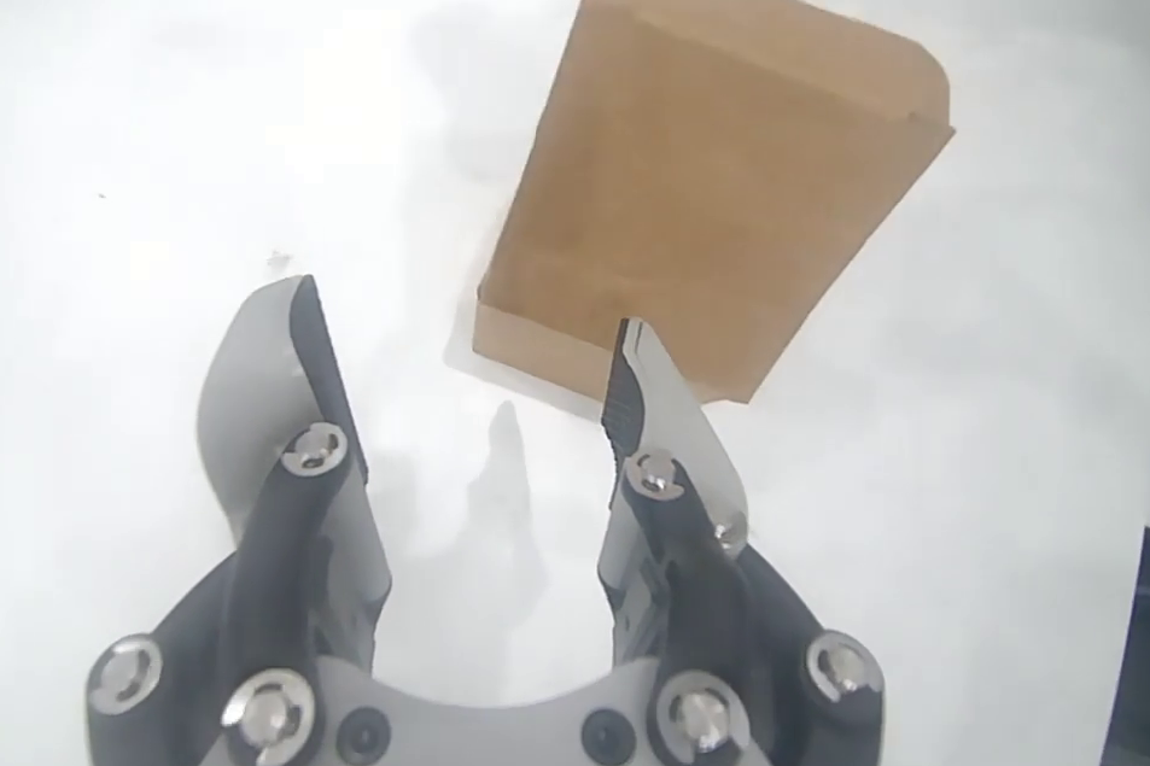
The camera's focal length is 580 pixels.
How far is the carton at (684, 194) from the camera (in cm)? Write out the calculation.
True size ≈ 7.9 cm
Opposite edges: (535, 138), (852, 258)
Size in the image = √((852 - 535)² + (258 - 138)²) = 339 px
Depth = focal length · true size / size in the image = 580 · 7.9 / 339 = 13.5 cm
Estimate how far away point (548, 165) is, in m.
0.137
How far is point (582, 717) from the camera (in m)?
0.060
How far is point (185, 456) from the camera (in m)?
0.221
